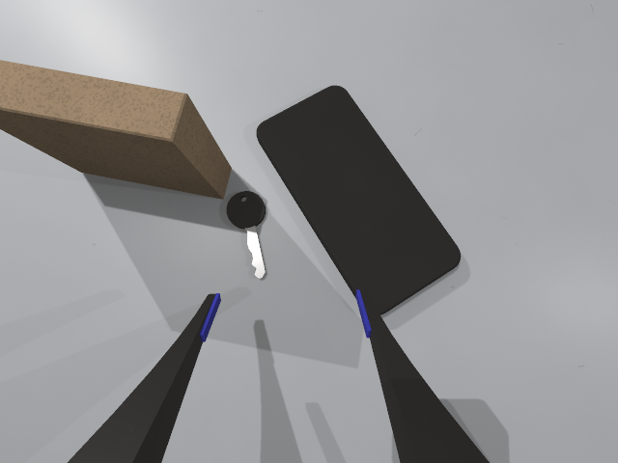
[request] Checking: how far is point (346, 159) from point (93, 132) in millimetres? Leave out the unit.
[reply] 133
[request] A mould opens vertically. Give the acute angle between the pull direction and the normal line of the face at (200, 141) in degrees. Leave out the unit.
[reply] 90
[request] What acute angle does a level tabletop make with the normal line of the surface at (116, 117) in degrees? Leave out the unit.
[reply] 90
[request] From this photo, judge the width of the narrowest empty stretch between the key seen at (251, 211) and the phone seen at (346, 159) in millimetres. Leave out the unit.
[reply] 18
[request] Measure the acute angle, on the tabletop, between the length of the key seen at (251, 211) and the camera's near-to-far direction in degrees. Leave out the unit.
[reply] 8
